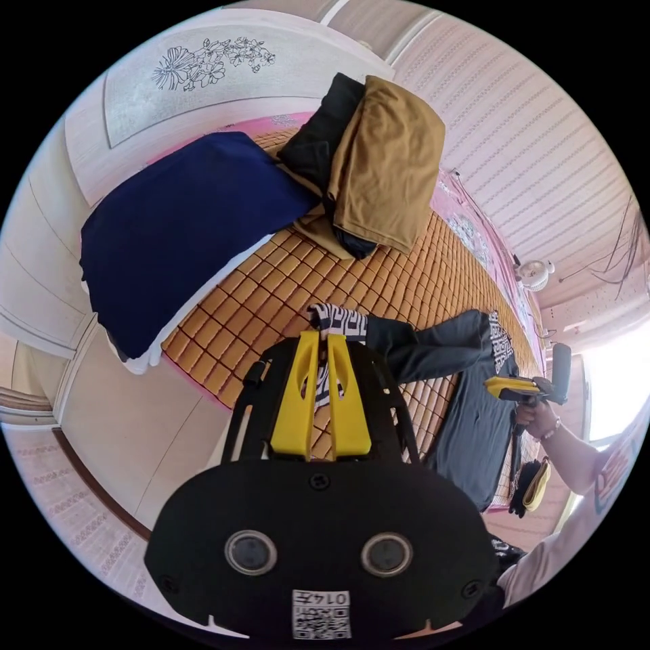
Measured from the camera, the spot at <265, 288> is 25.8 centimeters away.
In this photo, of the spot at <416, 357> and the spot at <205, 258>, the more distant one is the spot at <416, 357>.
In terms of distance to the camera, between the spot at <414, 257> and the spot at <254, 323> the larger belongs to the spot at <414, 257>.
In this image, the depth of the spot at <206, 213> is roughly 16.9 centimeters.
